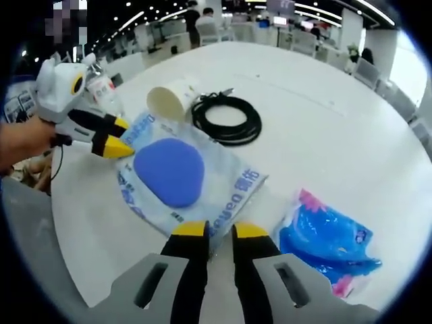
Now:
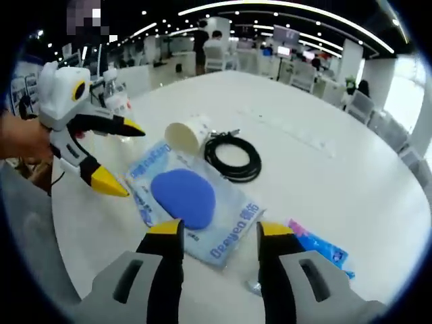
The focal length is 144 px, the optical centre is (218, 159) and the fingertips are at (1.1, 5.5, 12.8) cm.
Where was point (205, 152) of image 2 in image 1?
[193, 116]
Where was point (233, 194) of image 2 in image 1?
[225, 160]
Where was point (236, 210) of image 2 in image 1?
[230, 180]
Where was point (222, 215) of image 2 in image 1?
[212, 188]
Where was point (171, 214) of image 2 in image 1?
[155, 193]
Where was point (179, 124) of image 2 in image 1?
[160, 88]
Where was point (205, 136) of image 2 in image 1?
[192, 99]
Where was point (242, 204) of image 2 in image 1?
[237, 171]
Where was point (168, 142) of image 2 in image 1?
[151, 110]
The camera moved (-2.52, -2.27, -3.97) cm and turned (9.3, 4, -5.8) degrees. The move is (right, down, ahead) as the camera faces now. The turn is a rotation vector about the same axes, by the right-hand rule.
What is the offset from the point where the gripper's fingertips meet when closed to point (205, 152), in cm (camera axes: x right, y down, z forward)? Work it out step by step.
Match in image 1: (193, 116)
Lens distortion: small
Without the rotation = (193, 116) rotated by (-9.3, -4, 5.8) degrees = (187, 137)
Shift in x = 187 - 205 = -18 px
Pixels from centre = 187 - 218 = -31 px
Depth = (focal length · move right - pixels from centre · move ahead) / shift = (144 · (-2.52) - (-31) · (-3.97)) / (-18) = (-362.88 - 123.07) / (-18) = -485.95 / (-18) = 27.0 cm
Right of the camera = (x - centre x) · depth / focal length = (205 - 218) · 27.0 / 144 = -2.4 cm
Down from the camera = (y - centre y) · depth / focal length = (152 - 159) · 27.0 / 144 = -1.3 cm
Offset = (right, down, depth) - fingertips = (-2.4, -1.3, 27.0) - (1.1, 5.5, 12.8) = (-3.5, -6.8, 14.2) cm
If I closed now, would that point be between the fingertips? no
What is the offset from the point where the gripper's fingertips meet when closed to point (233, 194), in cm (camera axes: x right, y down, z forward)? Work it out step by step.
Match in image 1: (225, 160)
Lens distortion: small
Without the rotation = (225, 160) rotated by (-9.3, -4, 5.8) degrees = (214, 184)
Shift in x = 214 - 233 = -19 px
Pixels from centre = 214 - 218 = -4 px
Depth = (focal length · move right - pixels from centre · move ahead) / shift = (144 · (-2.52) - (-4) · (-3.97)) / (-19) = (-362.88 - 15.88) / (-19) = -378.76 / (-19) = 19.9 cm
Right of the camera ≈ 2.0 cm
Down from the camera ≈ 5.0 cm
Offset = (right, down, depth) - fingertips = (2.0, 5.0, 19.9) - (1.1, 5.5, 12.8) = (0.9, -0.5, 7.1) cm
If I closed now, would that point be between the fingertips? no
